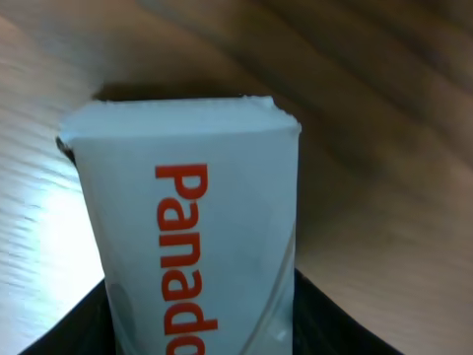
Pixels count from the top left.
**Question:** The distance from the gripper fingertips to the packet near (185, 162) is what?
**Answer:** 0.048 meters

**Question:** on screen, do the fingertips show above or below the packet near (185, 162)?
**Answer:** below

